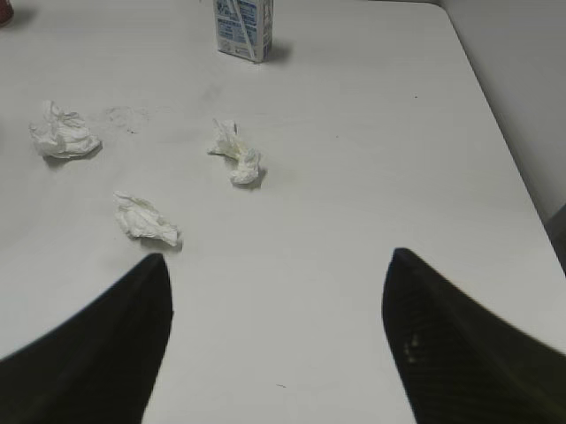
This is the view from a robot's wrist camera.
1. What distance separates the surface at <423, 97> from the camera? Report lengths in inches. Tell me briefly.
Measured from the camera, the surface at <423, 97> is 20.3 inches away.
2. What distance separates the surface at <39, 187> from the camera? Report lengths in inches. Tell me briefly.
Measured from the camera, the surface at <39, 187> is 15.9 inches away.
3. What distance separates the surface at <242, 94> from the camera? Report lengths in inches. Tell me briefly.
Measured from the camera, the surface at <242, 94> is 19.7 inches away.
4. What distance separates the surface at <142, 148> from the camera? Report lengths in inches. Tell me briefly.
Measured from the camera, the surface at <142, 148> is 17.4 inches away.
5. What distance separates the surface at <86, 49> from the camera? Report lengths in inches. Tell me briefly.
Measured from the camera, the surface at <86, 49> is 21.1 inches away.
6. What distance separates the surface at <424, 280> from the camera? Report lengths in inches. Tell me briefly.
Measured from the camera, the surface at <424, 280> is 3.9 inches away.
